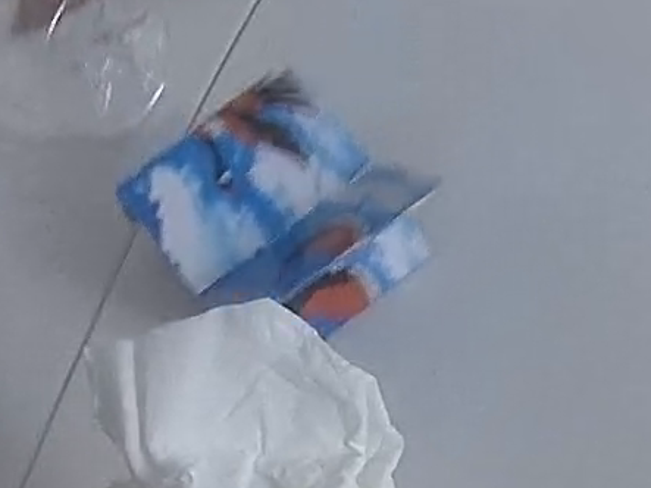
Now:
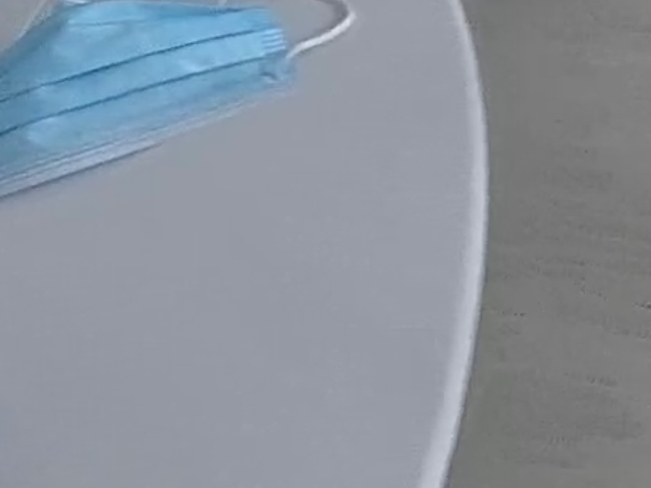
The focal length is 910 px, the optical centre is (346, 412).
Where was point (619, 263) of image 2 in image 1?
out of view
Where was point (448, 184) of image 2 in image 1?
out of view
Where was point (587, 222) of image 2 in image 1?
out of view
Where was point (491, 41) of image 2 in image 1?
out of view
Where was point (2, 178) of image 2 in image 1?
out of view
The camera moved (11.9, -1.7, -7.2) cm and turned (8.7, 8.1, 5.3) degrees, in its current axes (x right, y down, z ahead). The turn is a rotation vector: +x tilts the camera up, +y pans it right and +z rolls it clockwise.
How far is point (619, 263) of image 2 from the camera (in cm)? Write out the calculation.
In image 1: out of view, so can't triangulate
Depth ~ 122.6 cm
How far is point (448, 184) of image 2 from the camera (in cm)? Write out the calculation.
In image 1: out of view, so can't triangulate
Depth ~ 32.1 cm
